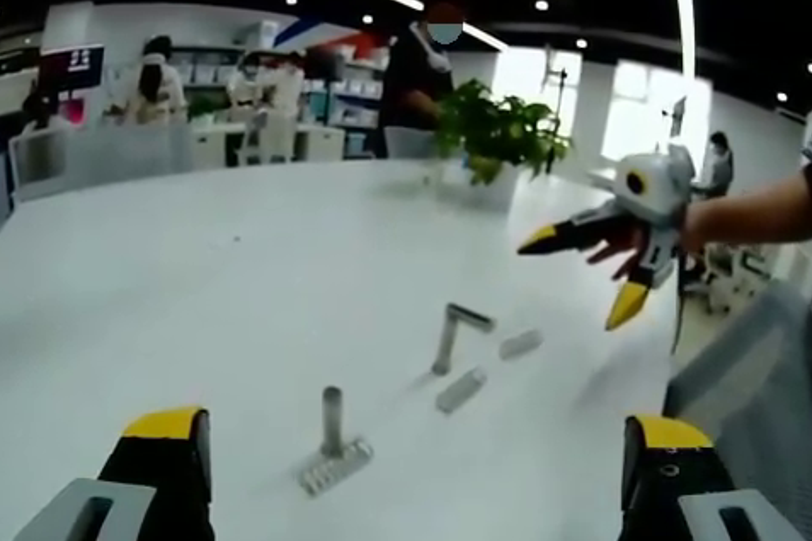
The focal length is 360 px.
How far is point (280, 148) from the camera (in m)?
2.709
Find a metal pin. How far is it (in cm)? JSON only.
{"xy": [455, 313], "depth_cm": 29.3}
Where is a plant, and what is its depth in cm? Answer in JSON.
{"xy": [508, 130], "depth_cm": 84.3}
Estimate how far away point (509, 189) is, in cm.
91.4
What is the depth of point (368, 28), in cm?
487.8
